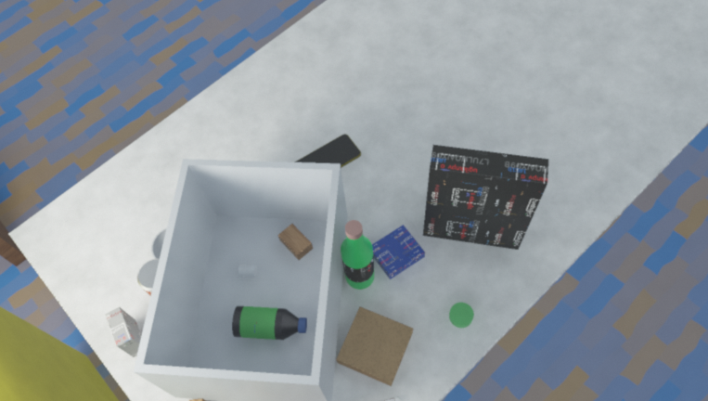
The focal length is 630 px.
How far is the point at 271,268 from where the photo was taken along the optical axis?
1301 mm

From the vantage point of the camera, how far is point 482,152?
1.081m

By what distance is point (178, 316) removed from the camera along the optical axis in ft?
3.789

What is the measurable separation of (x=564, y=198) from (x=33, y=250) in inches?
45.42

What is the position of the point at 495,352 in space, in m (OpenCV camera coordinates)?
(0.425, 0.457, 1.899)

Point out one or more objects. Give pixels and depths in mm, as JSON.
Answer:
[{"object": "bottle", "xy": [266, 323], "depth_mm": 1186}, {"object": "block", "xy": [295, 241], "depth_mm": 1294}, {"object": "cap", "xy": [461, 315], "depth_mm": 1218}]

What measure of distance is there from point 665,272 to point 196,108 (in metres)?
1.509

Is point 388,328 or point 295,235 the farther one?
point 295,235

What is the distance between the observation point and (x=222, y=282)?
1293 mm

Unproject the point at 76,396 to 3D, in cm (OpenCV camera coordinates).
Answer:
(-68.2, 48.2, 152.6)

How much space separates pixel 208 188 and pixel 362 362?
457 mm

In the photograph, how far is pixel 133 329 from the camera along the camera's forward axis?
1.210 m

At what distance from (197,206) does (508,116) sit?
729 millimetres

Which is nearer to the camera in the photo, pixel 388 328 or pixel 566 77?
pixel 388 328

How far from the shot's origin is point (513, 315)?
4.039ft

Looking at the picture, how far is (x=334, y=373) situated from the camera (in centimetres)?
119.7

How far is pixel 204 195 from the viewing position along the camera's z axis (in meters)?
1.277

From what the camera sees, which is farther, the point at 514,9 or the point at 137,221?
the point at 514,9
